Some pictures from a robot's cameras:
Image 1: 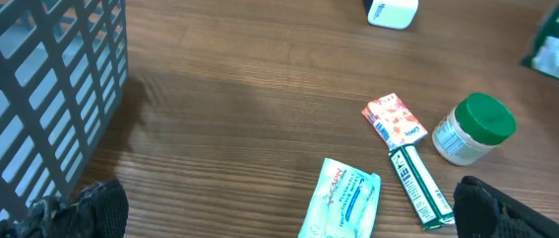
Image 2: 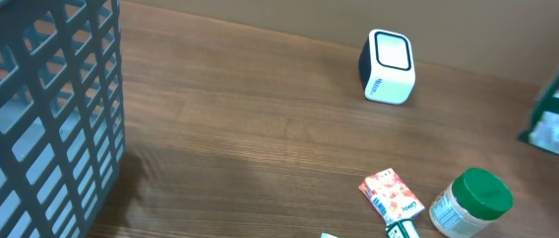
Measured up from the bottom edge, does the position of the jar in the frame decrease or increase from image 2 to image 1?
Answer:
increase
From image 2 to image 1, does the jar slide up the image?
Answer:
yes
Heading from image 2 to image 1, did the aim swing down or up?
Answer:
down
